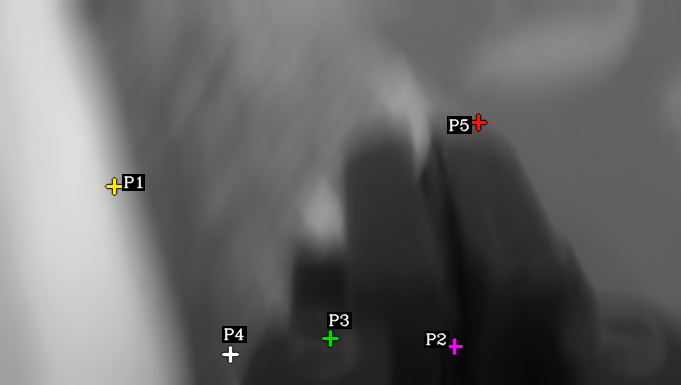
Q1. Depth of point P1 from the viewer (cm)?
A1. 15.1 cm

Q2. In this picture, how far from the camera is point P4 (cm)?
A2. 13.0 cm

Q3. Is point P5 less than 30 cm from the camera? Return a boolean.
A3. True

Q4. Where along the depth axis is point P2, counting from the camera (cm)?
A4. 8.1 cm

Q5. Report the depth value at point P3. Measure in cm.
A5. 7.2 cm

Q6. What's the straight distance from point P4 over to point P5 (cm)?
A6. 5.2 cm

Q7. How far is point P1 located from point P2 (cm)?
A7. 8.7 cm

